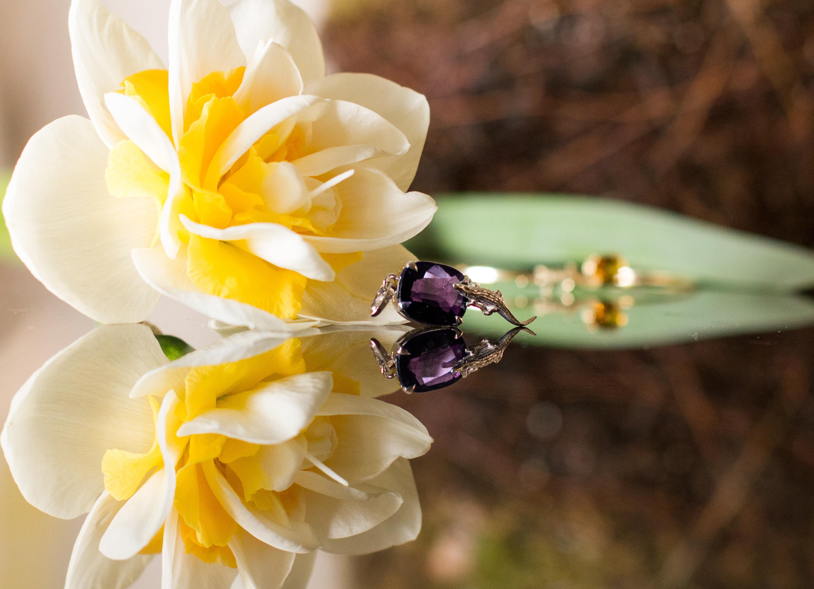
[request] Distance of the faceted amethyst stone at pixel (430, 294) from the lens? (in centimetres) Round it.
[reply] 17 centimetres
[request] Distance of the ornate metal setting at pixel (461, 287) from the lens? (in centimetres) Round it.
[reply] 18 centimetres
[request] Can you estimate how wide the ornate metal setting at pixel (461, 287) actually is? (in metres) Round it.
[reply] 0.01 metres
